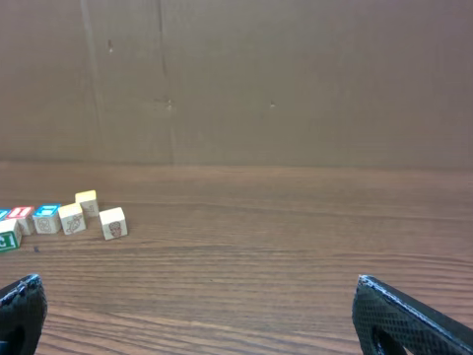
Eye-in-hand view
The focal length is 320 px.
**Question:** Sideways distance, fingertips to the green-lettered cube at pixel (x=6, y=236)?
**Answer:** Left by 25.2 cm

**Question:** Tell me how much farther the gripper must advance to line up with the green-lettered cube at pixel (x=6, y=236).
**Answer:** 27.2 cm

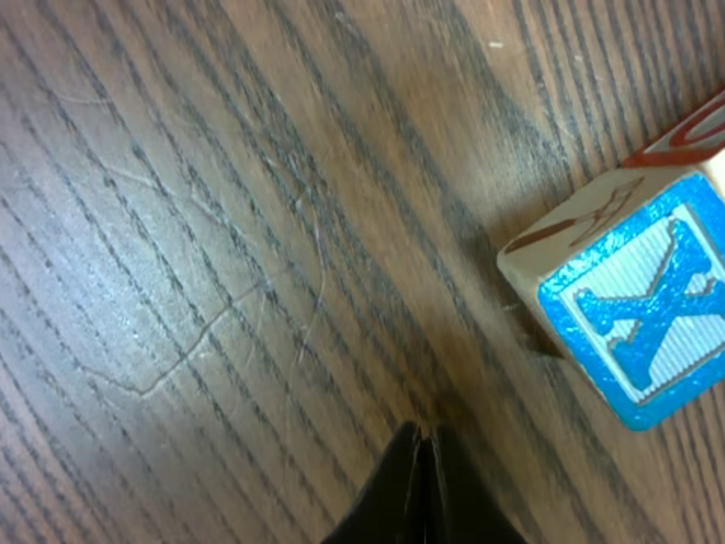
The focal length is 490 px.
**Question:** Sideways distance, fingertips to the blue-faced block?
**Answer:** Right by 3.6 cm

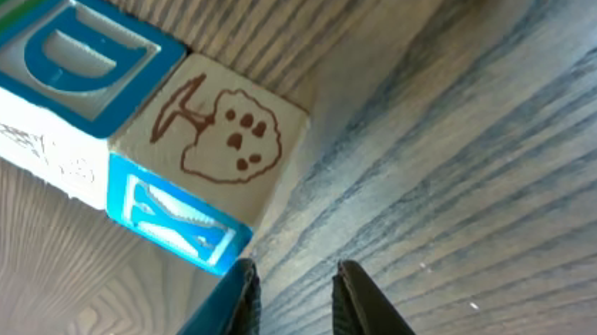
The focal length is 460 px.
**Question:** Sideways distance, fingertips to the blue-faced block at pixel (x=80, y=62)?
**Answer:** Left by 4.1 cm

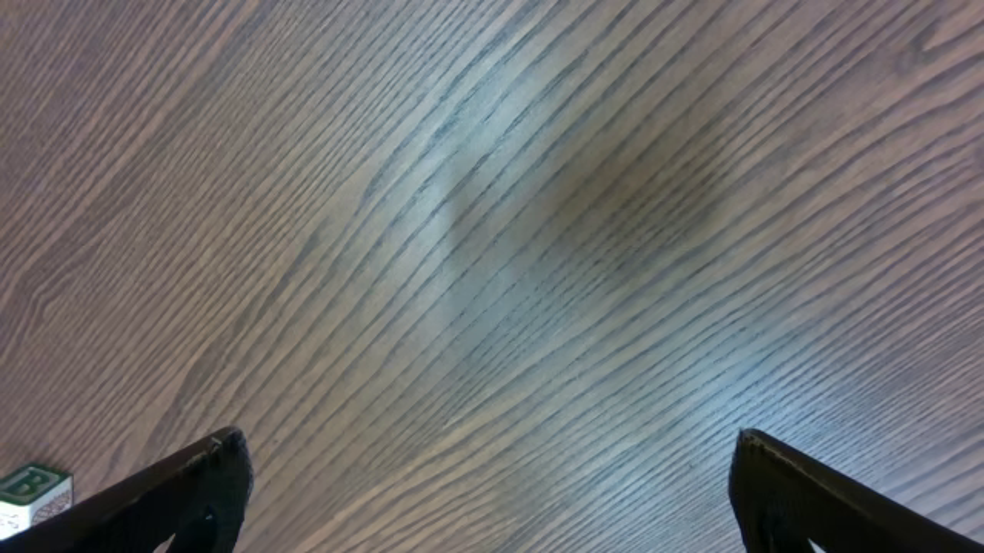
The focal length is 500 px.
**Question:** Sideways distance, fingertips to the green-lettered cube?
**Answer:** Left by 27.5 cm

